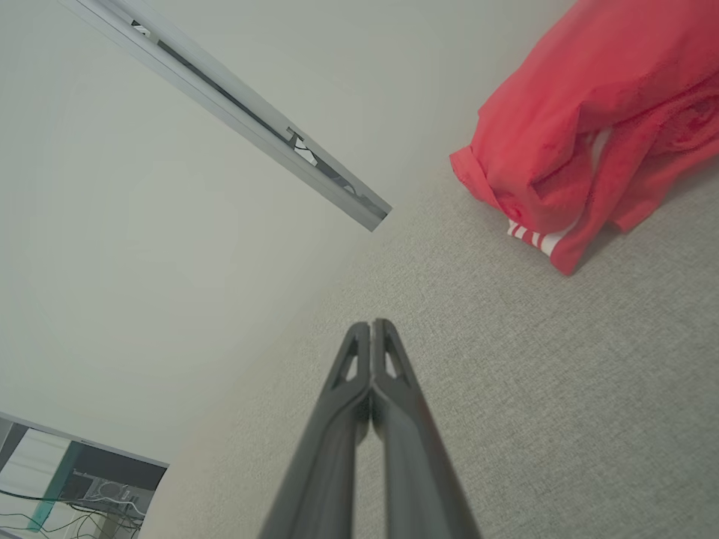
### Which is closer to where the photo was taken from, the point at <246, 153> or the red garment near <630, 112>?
Pretty sure it's the red garment near <630, 112>.

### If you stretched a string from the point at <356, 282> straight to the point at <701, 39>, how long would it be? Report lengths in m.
Just about 0.336 m.

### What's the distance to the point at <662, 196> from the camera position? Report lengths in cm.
It's roughly 19.5 cm from the lens.

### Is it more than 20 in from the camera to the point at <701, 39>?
no

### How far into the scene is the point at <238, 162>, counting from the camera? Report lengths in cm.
Looks like 73.2 cm.

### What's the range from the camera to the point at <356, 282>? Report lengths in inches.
Its depth is about 17.2 in.

